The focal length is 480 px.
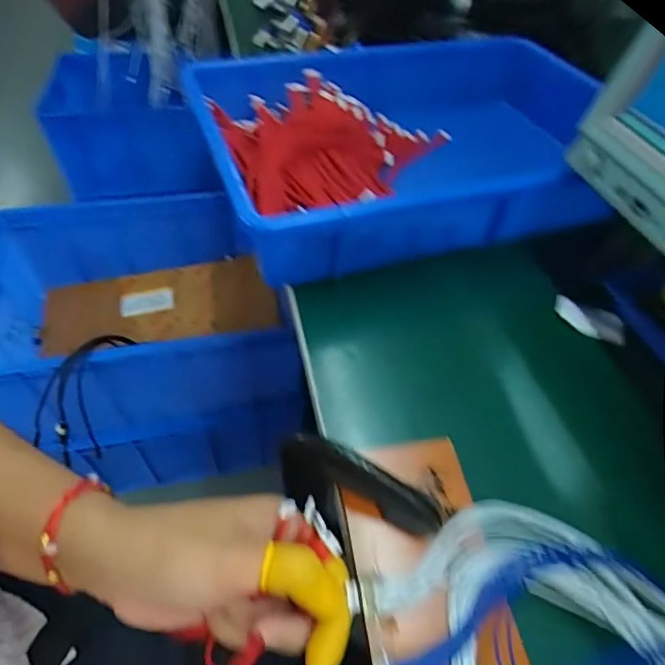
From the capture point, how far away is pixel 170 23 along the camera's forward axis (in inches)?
59.01

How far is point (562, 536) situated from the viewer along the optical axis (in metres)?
0.27

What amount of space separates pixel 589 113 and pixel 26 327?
3.100 ft

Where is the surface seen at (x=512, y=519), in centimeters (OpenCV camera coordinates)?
(10.2, 10.6, 27.0)

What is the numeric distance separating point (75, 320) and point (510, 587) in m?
0.92

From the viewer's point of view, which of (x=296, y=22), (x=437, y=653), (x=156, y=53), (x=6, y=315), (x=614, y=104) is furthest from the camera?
(x=156, y=53)

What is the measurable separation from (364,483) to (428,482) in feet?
0.15

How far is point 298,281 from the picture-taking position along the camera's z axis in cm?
38.9

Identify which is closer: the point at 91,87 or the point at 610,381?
the point at 610,381

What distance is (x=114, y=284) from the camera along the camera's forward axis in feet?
3.10

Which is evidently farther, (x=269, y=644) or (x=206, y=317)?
(x=206, y=317)

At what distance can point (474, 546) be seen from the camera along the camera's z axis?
25.5 cm

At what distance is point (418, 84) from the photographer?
0.55 metres

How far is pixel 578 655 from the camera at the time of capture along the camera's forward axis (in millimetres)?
229

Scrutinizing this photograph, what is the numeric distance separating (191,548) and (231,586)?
1.02 inches

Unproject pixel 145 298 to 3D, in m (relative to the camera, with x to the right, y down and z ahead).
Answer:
(-0.368, -0.068, 0.939)

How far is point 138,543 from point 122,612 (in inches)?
1.84

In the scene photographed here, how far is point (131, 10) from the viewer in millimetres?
1408

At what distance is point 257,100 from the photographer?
503 mm

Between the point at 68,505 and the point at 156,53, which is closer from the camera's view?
the point at 68,505

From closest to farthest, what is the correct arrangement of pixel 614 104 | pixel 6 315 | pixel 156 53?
1. pixel 614 104
2. pixel 6 315
3. pixel 156 53

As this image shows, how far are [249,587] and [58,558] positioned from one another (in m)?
0.11

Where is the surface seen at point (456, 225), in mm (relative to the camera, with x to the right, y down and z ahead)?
(102, -88, 392)
